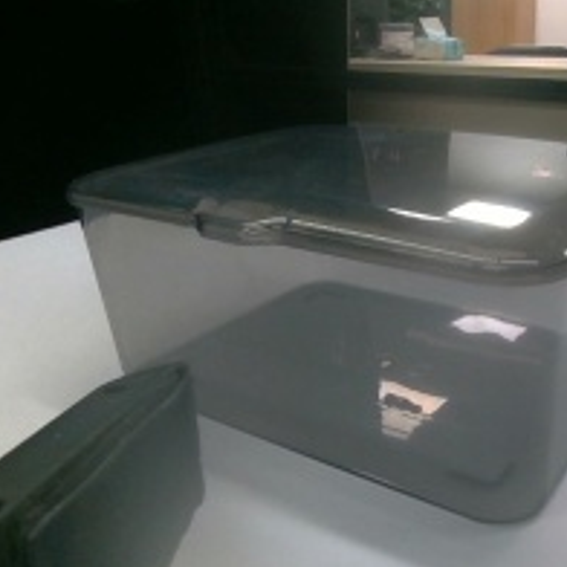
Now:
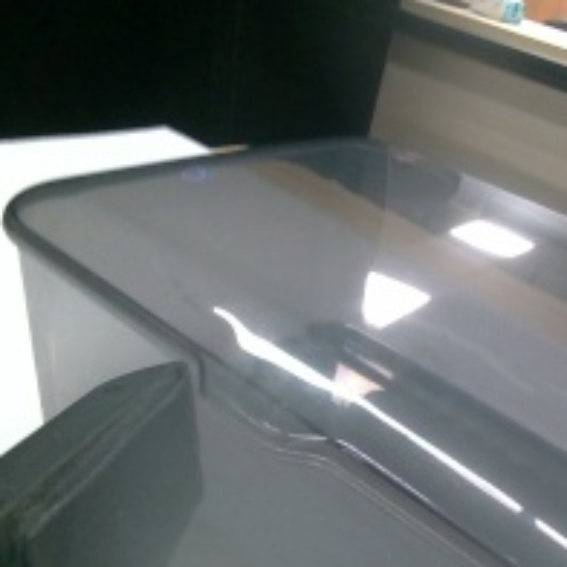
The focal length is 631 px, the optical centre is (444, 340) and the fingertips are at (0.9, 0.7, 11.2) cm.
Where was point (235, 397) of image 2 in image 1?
[218, 225]
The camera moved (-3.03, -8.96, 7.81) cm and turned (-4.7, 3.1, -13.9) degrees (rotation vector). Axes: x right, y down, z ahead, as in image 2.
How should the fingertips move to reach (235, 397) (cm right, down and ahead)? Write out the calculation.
Same point in image 1: (218, 225)
Lens distortion: small
With the camera's turn undone = (218, 225) rotated by (4.7, -3.1, 13.9) degrees = (216, 110)
Shift in y = 110 - 397 = -287 px
Pixels from centre = 110 - 340 = -230 px
Depth = (focal length · move down - pixels from centre · move ahead) / shift = (631 · (-8.96) - (-230) · 7.81) / (-287) = (-5653.76 - (-1796.3)) / (-287) = -3857.46 / (-287) = 13.4 cm
Right of the camera = (x - centre x) · depth / focal length = (235 - 444) · 13.4 / 631 = -4.4 cm
Down from the camera = (y - centre y) · depth / focal length = (397 - 340) · 13.4 / 631 = 1.2 cm
Offset = (right, down, depth) - fingertips = (-4.4, 1.2, 13.4) - (0.9, 0.7, 11.2) = (-5.3, 0.5, 2.2) cm
Between the fingers? no
